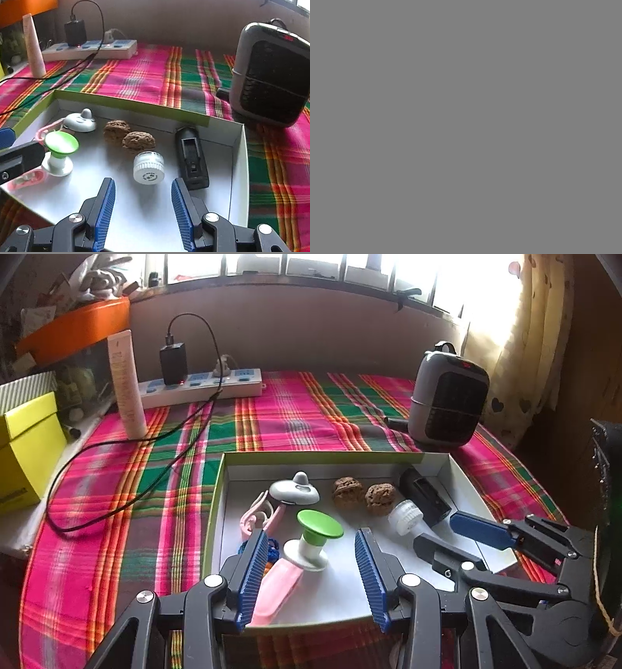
1. Can you tell how far the grey space heater at pixel 273,72 is from the camera? Roughly is fine. Reply in plain English.
Roughly 18 cm from the viewpoint.
2. From where this photo was taken, how far away is point 121,170? Roughly is fine. Reply in plain English.
Estimated at 17 cm.
3. What margin of depth does the grey-white gadget at pixel 81,121 have over the green-topped white stopper at pixel 60,151? Roughly is fine. Reply in plain English.
The grey-white gadget at pixel 81,121 is farther by 4 cm.
4. What's the range from the camera to point 2,49? Roughly is fine. Reply in plain English.
Around 40 cm.
5. What depth would a depth sensor at the camera report for the small white jar at pixel 149,168? Roughly is fine. Reply in plain English.
The small white jar at pixel 149,168 sits about 14 cm away.
6. In the actual world, the green-topped white stopper at pixel 60,151 is how far from point 106,200? Roughly is fine. Reply in plain English.
I get 8 cm.
7. How far does point 209,141 lie from the point of view of this shot? Roughly is fine. Reply in plain English.
About 20 cm from the camera.
8. Straight-line distance, the grey-white gadget at pixel 81,121 to the small white jar at pixel 149,168? Roughly is fine. Reply in plain English.
Looks like 9 cm.
